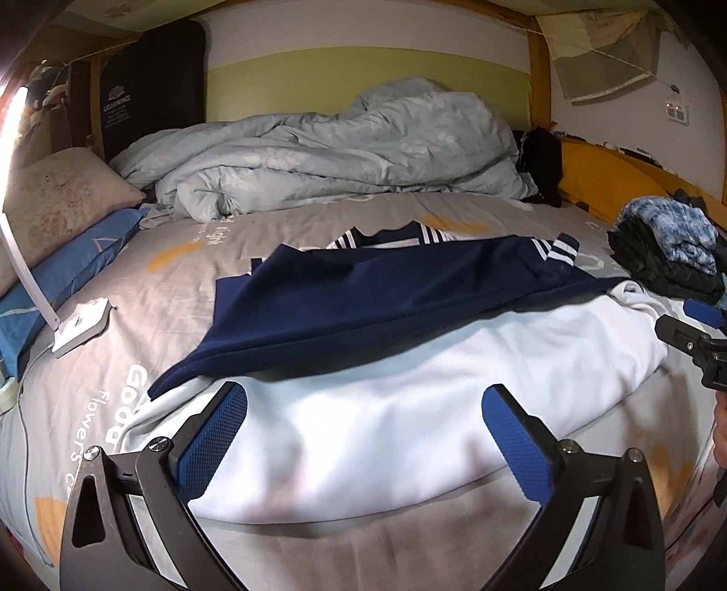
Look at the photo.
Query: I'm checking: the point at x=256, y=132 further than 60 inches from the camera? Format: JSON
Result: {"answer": false}
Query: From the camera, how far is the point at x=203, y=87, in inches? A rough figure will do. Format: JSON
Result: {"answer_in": 27}
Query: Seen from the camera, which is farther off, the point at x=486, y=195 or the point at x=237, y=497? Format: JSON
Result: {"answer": "point at x=486, y=195"}
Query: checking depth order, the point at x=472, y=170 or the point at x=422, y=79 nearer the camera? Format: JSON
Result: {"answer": "point at x=472, y=170"}
